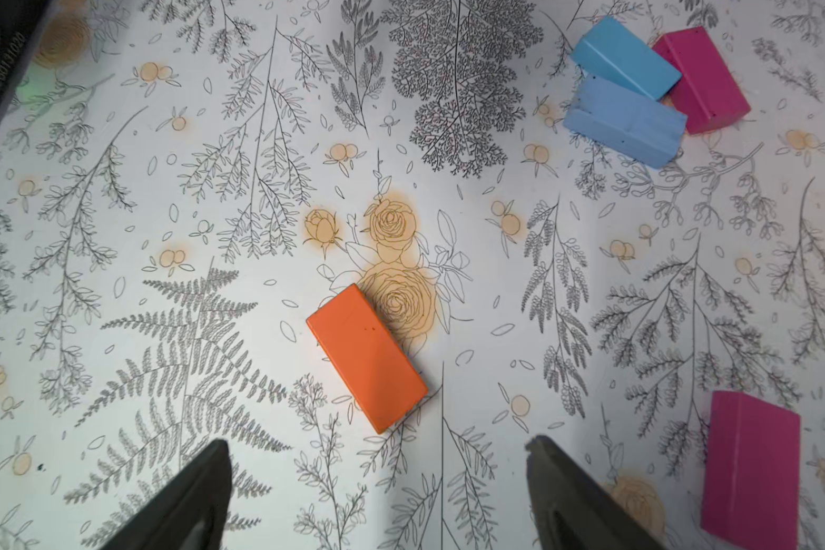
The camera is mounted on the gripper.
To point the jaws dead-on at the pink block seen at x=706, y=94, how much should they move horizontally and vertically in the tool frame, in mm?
The sideways and vertical offset from the gripper's axis to the pink block seen at x=706, y=94 is 193 mm to the right and 75 mm up.

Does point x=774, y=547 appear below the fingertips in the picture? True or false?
True.

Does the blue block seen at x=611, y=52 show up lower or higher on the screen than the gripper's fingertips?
In the picture, the blue block seen at x=611, y=52 appears higher than the gripper's fingertips.

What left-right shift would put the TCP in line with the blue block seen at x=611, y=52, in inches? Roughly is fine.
6 in to the right to line up with the blue block seen at x=611, y=52.

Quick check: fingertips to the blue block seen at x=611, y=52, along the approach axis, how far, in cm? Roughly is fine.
Roughly 19 cm.

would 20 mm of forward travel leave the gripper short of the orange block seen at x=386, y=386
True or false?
True.

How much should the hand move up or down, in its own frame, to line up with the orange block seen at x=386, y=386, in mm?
The up/down move of the end effector in its own frame that lines it up with the orange block seen at x=386, y=386 is 34 mm down.

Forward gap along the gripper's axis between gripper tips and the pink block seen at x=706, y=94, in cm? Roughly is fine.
About 17 cm, forward only.

